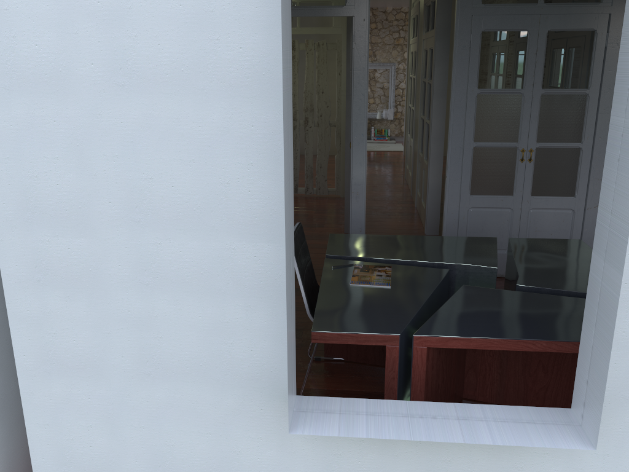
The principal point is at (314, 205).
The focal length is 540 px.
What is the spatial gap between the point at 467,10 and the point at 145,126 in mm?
3281

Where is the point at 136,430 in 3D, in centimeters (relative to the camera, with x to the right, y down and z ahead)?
(-66, 84, 203)

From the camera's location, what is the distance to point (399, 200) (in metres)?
7.41

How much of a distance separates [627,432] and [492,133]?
9.75ft

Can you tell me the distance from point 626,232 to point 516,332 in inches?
41.7

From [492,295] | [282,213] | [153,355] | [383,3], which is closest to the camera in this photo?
[282,213]

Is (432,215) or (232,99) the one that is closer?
(232,99)

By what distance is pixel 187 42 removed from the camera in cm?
166

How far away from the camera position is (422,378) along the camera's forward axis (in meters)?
2.47

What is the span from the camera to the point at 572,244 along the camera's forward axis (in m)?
3.60

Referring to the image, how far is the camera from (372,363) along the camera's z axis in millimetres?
3394

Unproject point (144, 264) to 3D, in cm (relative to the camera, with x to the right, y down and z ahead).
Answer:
(-58, 20, 186)

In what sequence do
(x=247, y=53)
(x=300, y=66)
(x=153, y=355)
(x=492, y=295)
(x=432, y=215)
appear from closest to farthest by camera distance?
(x=247, y=53) → (x=153, y=355) → (x=492, y=295) → (x=432, y=215) → (x=300, y=66)

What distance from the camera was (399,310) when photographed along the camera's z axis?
104 inches

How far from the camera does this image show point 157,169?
5.80 feet

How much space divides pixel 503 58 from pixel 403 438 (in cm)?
344

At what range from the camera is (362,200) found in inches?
184

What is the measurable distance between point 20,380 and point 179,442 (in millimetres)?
634

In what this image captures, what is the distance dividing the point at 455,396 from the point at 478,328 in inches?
25.5

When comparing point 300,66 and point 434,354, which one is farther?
point 300,66

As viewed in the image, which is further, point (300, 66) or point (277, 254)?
point (300, 66)

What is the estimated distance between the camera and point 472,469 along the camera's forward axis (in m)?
1.95

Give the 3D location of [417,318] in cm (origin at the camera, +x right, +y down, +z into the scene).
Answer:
(50, 55, 264)
